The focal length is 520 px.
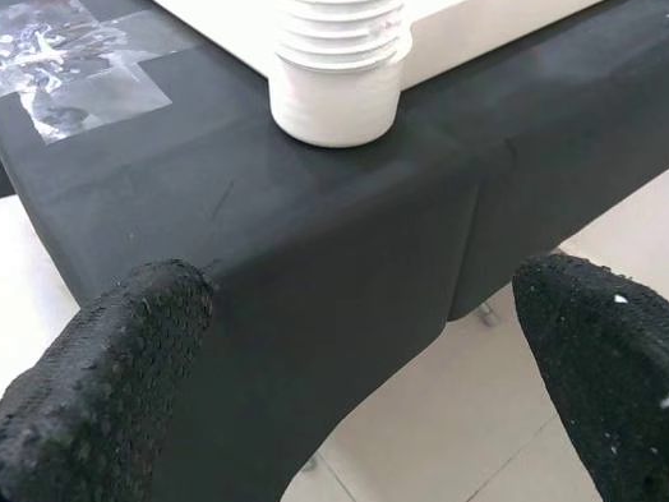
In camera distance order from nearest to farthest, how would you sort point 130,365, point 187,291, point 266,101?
1. point 130,365
2. point 187,291
3. point 266,101

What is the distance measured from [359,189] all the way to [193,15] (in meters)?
0.153

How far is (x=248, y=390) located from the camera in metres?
0.191

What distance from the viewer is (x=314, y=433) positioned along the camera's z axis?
23.8 cm

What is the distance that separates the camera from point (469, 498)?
2.713 ft

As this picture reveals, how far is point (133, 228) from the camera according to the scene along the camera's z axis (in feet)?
0.589

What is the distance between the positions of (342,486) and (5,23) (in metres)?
0.767

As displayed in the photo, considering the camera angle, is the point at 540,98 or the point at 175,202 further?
the point at 540,98

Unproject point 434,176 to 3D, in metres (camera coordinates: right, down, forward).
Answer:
(0.042, -0.031, 0.216)

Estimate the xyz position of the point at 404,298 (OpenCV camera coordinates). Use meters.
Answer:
(0.032, 0.022, 0.241)

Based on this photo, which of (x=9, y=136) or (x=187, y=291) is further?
(x=9, y=136)

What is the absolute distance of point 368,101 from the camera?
0.198m

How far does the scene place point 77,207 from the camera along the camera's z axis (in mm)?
187

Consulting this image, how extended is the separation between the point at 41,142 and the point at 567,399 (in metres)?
0.215

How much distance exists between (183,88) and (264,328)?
0.127 metres

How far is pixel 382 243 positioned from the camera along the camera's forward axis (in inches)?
8.30

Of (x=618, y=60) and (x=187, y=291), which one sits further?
(x=618, y=60)

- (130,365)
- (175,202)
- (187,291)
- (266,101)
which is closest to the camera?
(130,365)

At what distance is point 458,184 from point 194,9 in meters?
0.168

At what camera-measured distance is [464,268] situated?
26.5cm

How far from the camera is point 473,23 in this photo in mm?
246

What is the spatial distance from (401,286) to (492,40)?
139mm

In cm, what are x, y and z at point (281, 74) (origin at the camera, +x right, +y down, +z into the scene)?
(-2.0, -6.8, 19.7)
